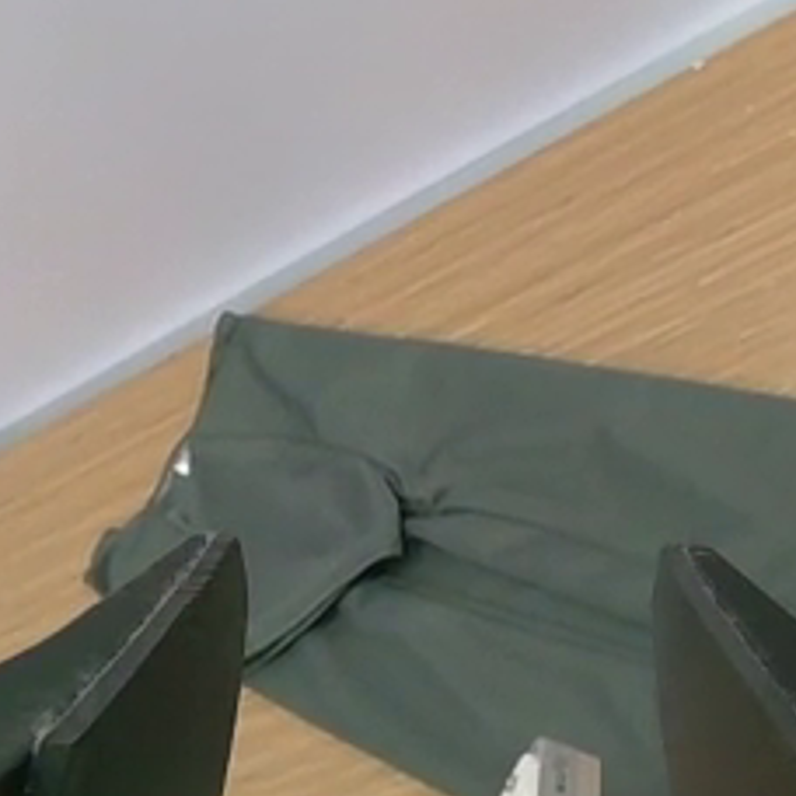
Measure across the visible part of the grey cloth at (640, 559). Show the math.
Actual size ≈ 18.7 cm
Edges: (604, 760), (672, 382)
Apparent size = sqrt((672 - 604)^2 + (760 - 382)^2) = 384 px
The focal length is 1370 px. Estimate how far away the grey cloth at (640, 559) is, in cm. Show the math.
Distance from the camera = focal length * actual size / apparent size = 1370 * 18.7 / 384 = 66.7 cm
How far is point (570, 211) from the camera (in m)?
0.783
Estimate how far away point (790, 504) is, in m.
0.608
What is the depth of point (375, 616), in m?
0.710
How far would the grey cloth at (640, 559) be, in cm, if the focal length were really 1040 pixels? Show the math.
Distance from the camera = focal length * actual size / apparent size = 1040 * 18.7 / 384 = 50.6 cm
